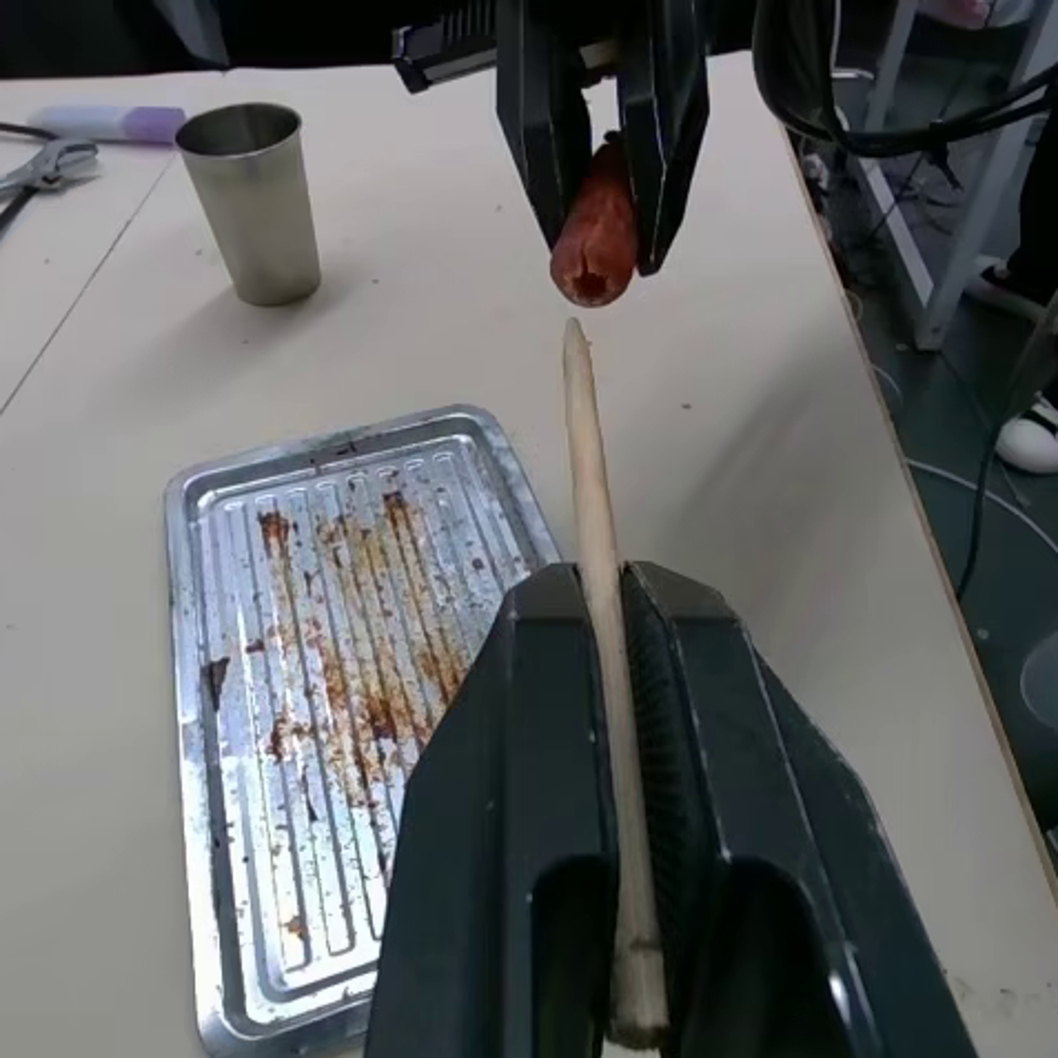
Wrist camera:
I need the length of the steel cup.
0.094 meters.

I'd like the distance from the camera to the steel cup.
0.407 meters.

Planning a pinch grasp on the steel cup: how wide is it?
0.049 meters.

